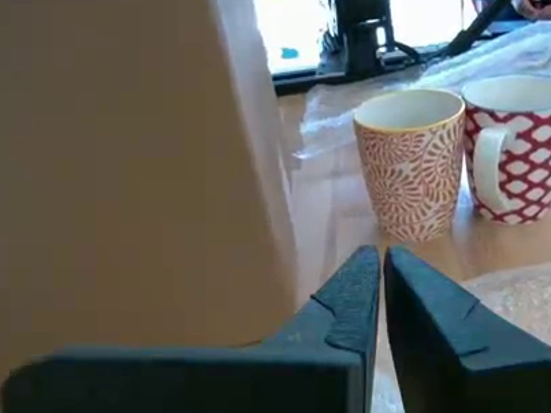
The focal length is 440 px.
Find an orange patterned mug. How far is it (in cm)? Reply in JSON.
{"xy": [413, 163], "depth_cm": 31.7}
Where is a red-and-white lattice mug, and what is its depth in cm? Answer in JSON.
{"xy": [522, 144], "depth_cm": 32.1}
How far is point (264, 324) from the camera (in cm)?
27.6
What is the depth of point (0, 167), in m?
0.207
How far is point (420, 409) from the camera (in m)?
0.079
